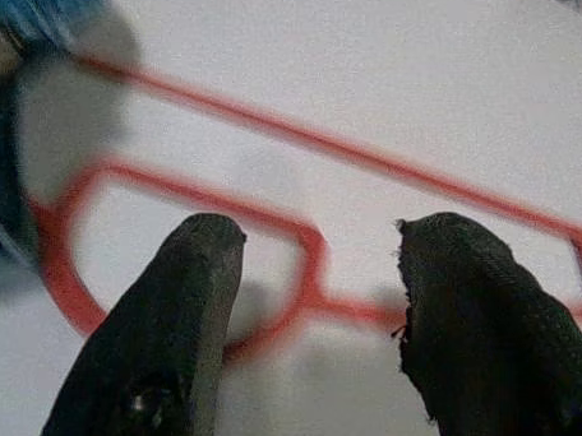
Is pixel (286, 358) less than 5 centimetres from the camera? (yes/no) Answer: no
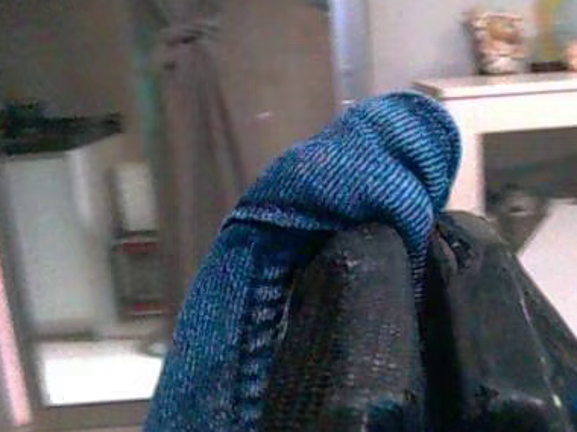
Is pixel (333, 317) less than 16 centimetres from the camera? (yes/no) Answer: yes
